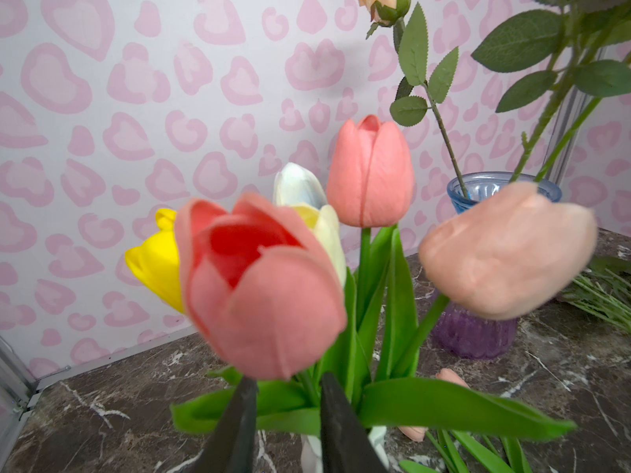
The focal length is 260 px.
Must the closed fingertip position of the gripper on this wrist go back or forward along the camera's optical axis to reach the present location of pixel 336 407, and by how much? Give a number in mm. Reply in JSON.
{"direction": "back", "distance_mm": 20}

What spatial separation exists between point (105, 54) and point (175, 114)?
98 millimetres

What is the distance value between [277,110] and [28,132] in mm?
334

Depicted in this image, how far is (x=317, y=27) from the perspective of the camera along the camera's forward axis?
15.88 inches

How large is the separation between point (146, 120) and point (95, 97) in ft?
0.204

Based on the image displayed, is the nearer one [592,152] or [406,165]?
[406,165]

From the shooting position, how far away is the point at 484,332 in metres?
0.368

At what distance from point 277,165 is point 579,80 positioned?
0.358 m

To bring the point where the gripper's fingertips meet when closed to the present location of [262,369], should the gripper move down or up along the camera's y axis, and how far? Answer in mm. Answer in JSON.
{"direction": "up", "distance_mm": 17}

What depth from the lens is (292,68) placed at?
41.0 centimetres

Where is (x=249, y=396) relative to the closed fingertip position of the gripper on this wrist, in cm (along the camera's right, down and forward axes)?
(-1.0, -0.6, -1.8)

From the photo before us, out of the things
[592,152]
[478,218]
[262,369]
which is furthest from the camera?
[592,152]

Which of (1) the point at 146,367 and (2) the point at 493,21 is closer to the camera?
(1) the point at 146,367

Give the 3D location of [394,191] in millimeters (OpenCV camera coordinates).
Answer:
(29, -16, 106)

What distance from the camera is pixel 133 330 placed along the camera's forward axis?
45.4cm

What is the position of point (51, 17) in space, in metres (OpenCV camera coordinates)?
(-0.309, -0.240, 0.276)

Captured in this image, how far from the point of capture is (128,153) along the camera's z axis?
35.6 cm

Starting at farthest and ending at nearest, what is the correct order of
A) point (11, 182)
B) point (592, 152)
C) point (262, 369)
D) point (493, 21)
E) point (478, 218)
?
point (592, 152) → point (493, 21) → point (11, 182) → point (478, 218) → point (262, 369)

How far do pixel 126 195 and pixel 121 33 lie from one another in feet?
0.652

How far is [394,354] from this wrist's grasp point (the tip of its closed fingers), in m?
0.061

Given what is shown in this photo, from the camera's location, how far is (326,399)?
0.079 meters

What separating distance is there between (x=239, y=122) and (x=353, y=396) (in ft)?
1.268

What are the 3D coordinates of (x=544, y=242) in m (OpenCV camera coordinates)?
(0.066, 0.002, 0.085)

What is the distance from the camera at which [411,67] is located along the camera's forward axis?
310 mm

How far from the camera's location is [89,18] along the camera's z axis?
0.291 metres

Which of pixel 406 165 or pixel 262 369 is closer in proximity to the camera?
pixel 262 369

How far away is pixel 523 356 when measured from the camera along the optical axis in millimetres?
395
